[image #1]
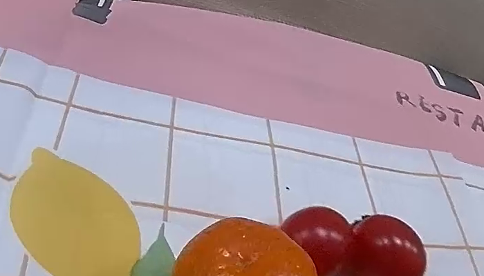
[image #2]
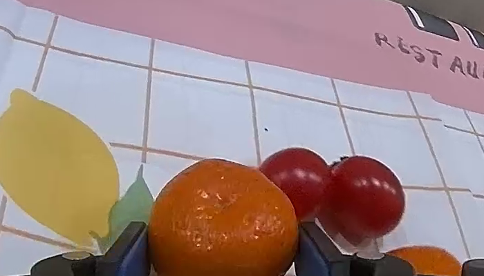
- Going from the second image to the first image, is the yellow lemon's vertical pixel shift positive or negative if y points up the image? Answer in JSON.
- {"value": "negative"}
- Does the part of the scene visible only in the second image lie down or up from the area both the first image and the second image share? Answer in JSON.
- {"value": "down"}
